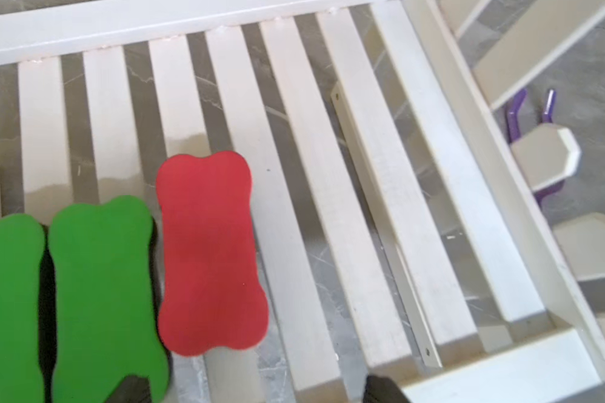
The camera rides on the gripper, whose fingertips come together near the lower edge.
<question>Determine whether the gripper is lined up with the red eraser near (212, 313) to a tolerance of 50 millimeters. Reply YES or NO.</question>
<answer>YES.</answer>
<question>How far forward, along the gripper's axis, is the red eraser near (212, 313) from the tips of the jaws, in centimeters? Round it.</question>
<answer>About 4 centimeters, forward only.</answer>
